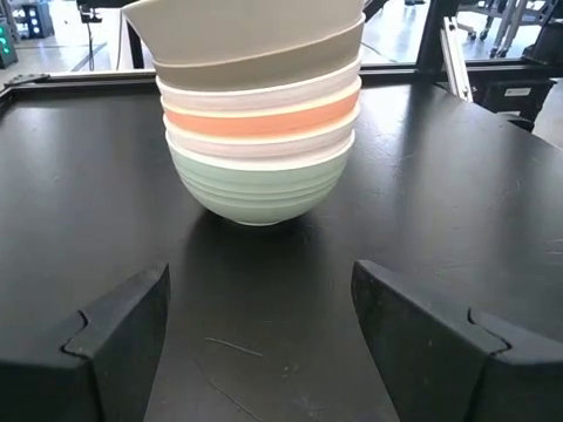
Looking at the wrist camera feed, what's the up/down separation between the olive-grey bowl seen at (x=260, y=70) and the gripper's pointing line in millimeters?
58 mm up
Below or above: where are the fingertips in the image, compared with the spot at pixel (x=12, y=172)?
below
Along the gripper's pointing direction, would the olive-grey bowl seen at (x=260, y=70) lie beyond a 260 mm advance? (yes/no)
no
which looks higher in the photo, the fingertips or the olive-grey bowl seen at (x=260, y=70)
the olive-grey bowl seen at (x=260, y=70)
